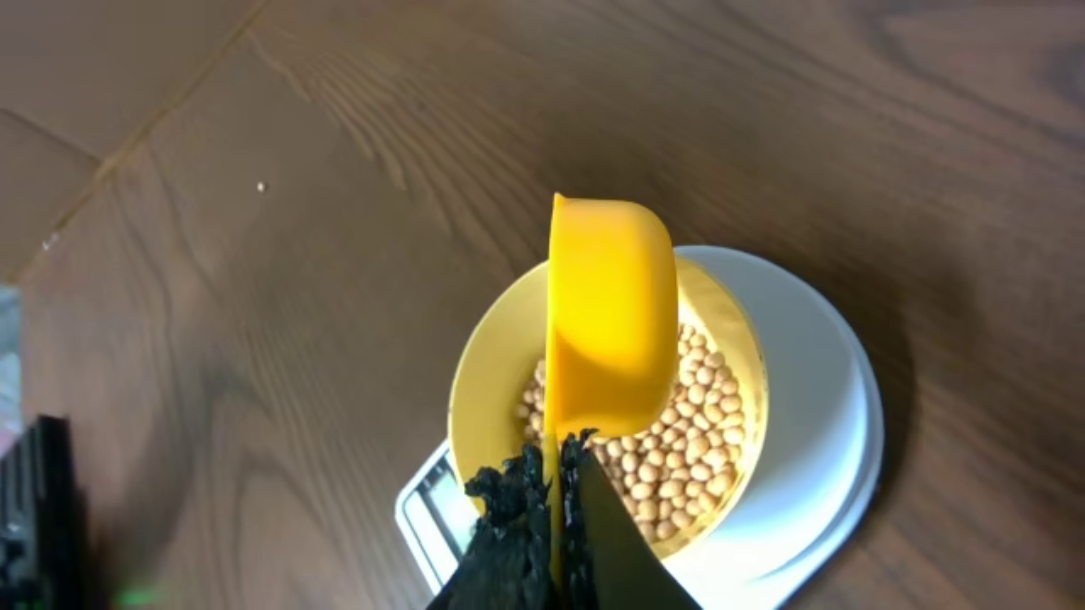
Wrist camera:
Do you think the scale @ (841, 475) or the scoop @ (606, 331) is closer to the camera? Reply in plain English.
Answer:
Looks like the scoop.
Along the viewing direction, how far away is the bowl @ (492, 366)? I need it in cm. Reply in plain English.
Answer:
The camera is 23.4cm from the bowl @ (492, 366).
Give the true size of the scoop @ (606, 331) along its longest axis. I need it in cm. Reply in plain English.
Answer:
Looks like 6.1cm.
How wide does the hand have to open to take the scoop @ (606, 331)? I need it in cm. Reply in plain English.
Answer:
Somewhere near 3.1cm.
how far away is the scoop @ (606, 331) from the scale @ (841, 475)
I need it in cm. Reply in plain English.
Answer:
Approximately 11.9cm.
